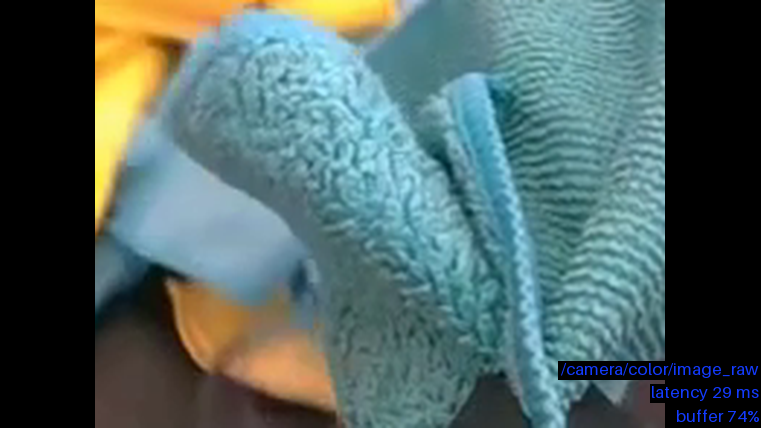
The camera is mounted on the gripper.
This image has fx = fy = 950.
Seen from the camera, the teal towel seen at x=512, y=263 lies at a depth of 10.7 centimeters.
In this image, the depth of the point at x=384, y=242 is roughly 11.6 centimeters.
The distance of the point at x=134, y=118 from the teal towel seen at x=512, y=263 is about 28.4 centimeters.
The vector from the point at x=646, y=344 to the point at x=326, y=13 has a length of 28.9 centimeters.
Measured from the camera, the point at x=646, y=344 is 10.7 centimeters away.
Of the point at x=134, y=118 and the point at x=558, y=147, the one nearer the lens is the point at x=558, y=147.
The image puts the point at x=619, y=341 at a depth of 10.4 centimeters.
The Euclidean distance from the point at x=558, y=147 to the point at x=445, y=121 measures 1.5 centimeters.
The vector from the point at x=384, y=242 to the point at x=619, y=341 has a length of 3.1 centimeters.
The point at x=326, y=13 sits 37.5 centimeters from the camera.
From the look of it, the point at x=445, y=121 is 12.0 centimeters from the camera.
